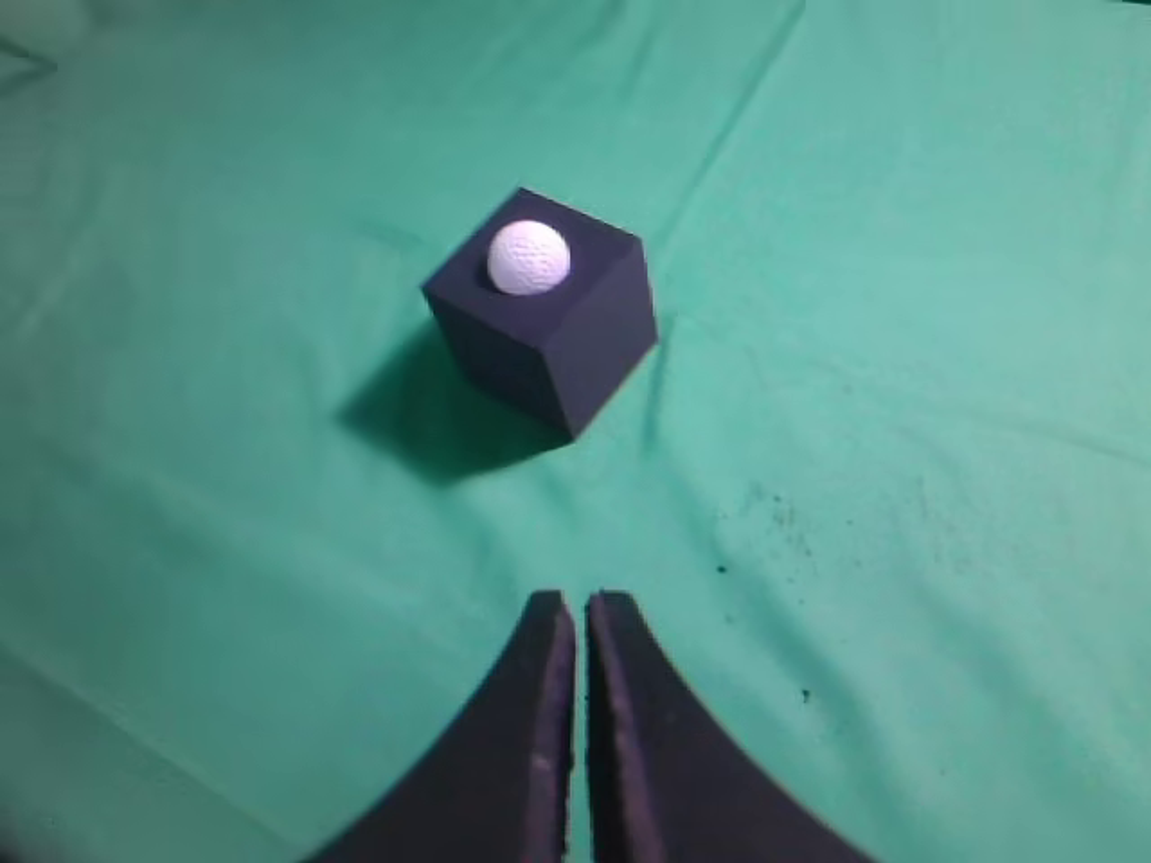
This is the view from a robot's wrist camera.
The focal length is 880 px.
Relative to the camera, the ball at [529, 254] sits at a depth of 42.3 centimetres.
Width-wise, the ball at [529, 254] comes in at 4.0 centimetres.
